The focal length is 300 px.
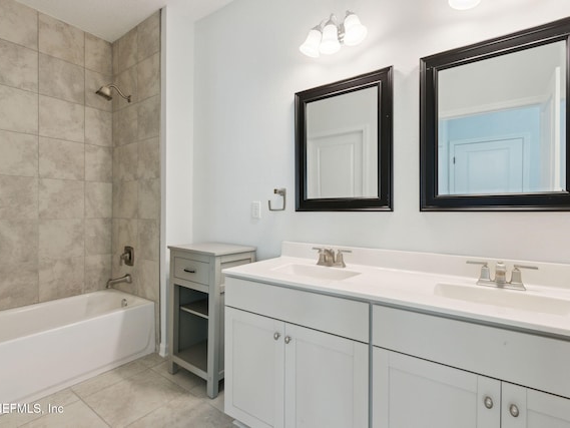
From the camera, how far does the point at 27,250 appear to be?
2.22 meters

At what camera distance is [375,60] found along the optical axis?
157 centimetres

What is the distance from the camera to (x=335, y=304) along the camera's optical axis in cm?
113

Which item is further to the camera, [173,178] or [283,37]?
[173,178]

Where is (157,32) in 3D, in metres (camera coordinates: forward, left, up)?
(2.28, 1.00, 1.42)

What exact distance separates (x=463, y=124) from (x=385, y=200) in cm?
47

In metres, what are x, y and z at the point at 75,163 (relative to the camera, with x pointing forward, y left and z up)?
(2.49, 1.81, 0.43)

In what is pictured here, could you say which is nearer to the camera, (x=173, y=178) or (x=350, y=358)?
(x=350, y=358)

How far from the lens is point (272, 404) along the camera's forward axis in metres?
1.29

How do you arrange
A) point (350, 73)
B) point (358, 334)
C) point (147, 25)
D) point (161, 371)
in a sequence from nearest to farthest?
point (358, 334), point (350, 73), point (161, 371), point (147, 25)

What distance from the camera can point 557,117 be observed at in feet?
3.84

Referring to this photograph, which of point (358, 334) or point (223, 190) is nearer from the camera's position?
point (358, 334)

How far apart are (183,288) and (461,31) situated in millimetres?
2120

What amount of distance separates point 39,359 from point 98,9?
2.49m

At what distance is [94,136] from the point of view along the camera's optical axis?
261cm

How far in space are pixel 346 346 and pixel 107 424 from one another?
133cm

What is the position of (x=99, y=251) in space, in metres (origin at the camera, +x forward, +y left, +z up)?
(2.66, 1.70, -0.34)

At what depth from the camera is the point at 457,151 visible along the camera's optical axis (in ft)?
4.44

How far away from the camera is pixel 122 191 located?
2618 mm

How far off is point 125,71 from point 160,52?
53cm

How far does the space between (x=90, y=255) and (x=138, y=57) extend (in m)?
1.77

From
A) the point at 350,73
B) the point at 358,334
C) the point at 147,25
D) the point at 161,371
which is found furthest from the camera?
the point at 147,25

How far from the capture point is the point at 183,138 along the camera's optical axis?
7.73ft
